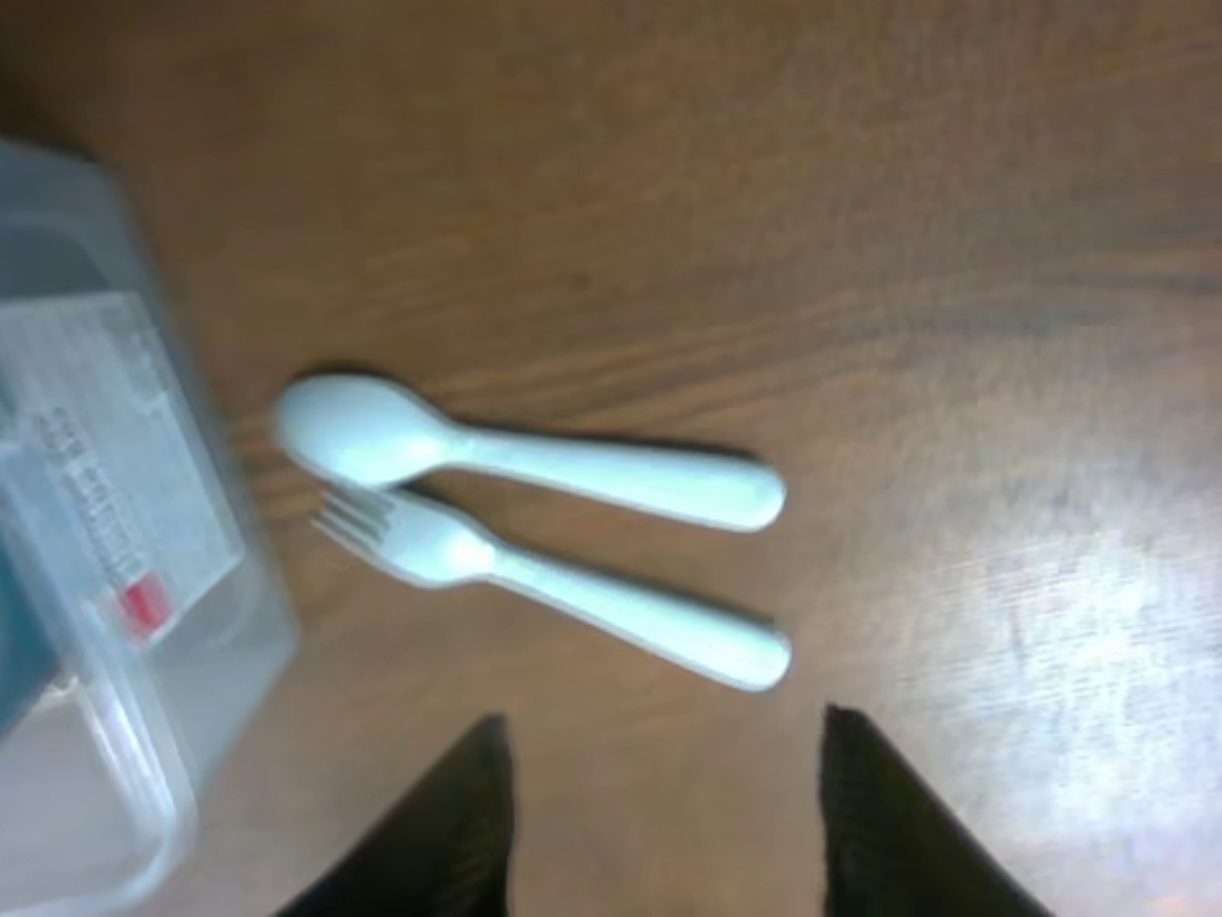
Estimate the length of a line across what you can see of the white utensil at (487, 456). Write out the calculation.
Real span: about 15.8 cm
Opposite edges: (279, 415), (776, 514)
Span in pixels = sqrt((776 - 279)^2 + (514 - 415)^2) = 507 px
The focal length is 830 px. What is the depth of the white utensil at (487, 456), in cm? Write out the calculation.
Depth = focal length * real span / span in pixels = 830 * 15.8 / 507 = 25.9 cm
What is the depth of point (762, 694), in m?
0.28
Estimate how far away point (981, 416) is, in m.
0.26
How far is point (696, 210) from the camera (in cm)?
24.1
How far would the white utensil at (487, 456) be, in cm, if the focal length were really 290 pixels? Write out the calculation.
Depth = focal length * real span / span in pixels = 290 * 15.8 / 507 = 9.0 cm
